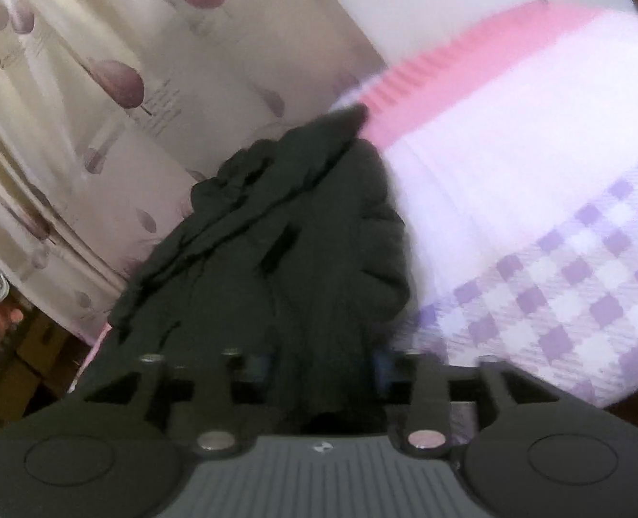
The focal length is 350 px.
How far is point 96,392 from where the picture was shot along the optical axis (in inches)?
2.66

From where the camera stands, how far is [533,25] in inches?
13.85

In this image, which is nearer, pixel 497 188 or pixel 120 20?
pixel 497 188

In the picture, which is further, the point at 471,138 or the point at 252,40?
the point at 252,40

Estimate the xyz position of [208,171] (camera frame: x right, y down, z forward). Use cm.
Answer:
(-24.8, -19.5, 76.5)

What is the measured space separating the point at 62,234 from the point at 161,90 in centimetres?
54.8

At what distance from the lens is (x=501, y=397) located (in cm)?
6.7

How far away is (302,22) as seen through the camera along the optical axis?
21.59 inches

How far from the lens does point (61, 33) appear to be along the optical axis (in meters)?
0.507

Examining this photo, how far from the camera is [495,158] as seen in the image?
0.723 feet

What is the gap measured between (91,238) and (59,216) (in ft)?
0.404

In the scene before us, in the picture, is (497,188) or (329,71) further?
(329,71)

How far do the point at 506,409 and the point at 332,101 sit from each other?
26.53 inches

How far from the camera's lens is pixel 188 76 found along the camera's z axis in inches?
24.64

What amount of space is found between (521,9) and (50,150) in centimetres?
111.5

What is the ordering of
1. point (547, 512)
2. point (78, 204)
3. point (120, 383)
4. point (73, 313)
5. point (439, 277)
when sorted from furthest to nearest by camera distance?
point (73, 313), point (78, 204), point (439, 277), point (120, 383), point (547, 512)

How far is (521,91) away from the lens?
25.4 cm

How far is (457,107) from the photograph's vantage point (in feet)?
1.035

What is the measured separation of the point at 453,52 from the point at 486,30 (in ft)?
0.266

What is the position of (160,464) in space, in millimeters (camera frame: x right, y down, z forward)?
(-26, 34, 48)

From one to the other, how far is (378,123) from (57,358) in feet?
4.119

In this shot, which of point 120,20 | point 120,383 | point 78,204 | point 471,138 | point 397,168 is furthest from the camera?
point 78,204

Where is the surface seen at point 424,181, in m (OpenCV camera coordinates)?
(0.080, -0.059, 0.264)
